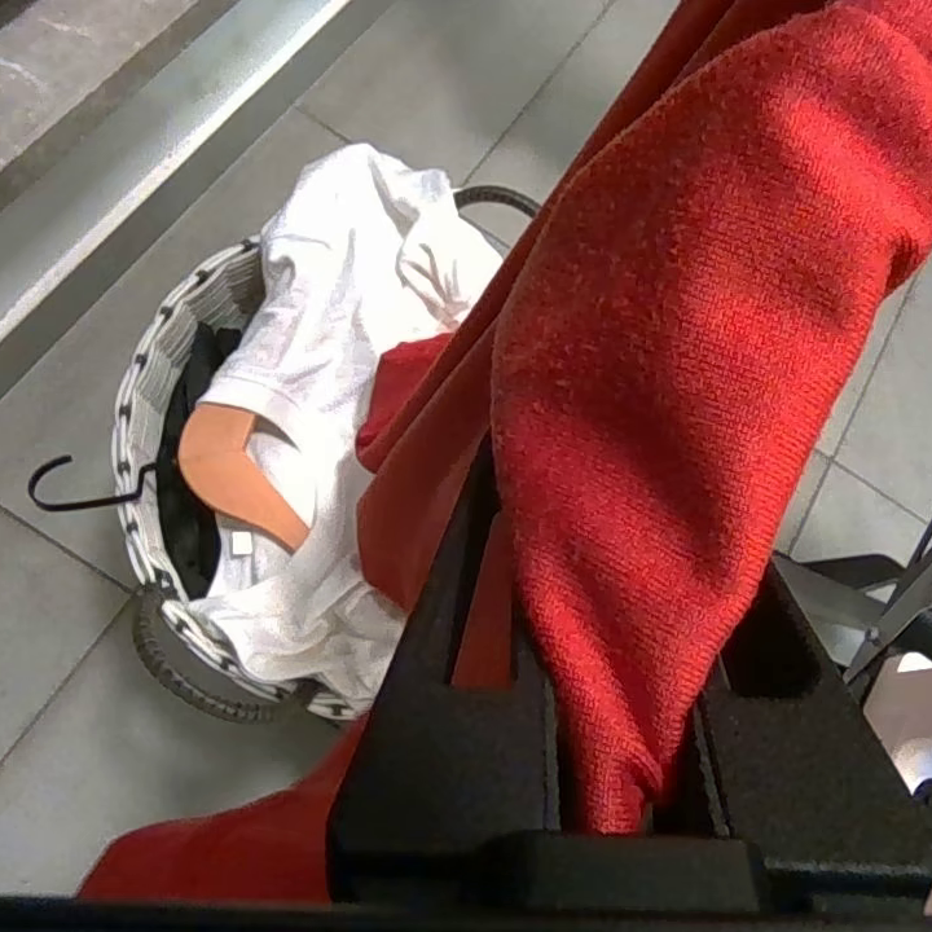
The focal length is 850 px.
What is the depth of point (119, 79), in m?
0.75
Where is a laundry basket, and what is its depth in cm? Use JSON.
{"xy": [185, 651], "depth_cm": 55.0}
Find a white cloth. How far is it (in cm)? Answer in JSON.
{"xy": [382, 267], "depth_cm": 64.3}
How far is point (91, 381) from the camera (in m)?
0.93
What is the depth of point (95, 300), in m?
0.95
